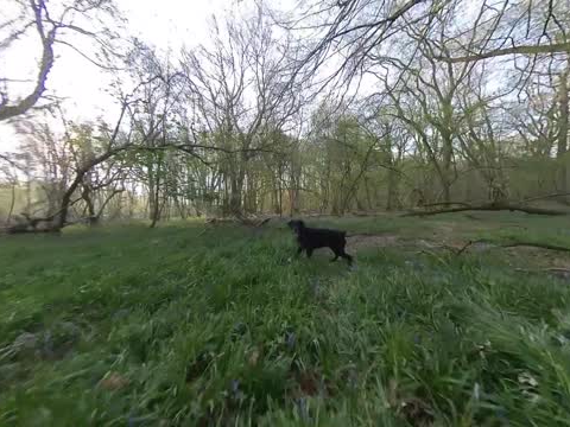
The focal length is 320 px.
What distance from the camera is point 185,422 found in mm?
1411

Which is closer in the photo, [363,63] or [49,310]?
[49,310]

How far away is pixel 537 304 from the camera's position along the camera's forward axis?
8.93 ft

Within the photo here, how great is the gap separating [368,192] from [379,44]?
919 inches

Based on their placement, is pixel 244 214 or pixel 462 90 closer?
pixel 244 214

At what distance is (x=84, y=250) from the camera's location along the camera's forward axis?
756cm

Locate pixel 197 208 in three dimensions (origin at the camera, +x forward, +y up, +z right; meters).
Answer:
(18.55, 0.31, -5.16)

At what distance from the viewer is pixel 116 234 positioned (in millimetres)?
11812

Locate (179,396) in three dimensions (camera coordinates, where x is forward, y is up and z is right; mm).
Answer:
(1540, -894, -517)

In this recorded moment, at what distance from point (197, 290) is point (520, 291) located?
3092 millimetres

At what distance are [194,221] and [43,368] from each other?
709 inches

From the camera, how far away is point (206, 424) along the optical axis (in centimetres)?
147

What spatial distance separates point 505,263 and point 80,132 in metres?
18.4

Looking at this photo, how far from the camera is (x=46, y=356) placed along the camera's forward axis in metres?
2.15

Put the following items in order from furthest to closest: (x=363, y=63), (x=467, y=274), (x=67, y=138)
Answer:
(x=67, y=138) → (x=363, y=63) → (x=467, y=274)

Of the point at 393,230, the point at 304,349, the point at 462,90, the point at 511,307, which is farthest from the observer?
the point at 462,90

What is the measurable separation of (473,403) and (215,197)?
43.8 ft

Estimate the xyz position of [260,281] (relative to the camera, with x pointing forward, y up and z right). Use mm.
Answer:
(4030, -855, -319)

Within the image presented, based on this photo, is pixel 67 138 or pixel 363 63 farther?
pixel 67 138

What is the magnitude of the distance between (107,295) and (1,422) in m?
2.30

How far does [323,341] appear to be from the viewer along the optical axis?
2.23 m

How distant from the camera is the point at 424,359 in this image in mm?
1826

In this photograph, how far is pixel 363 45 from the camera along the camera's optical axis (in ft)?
20.1
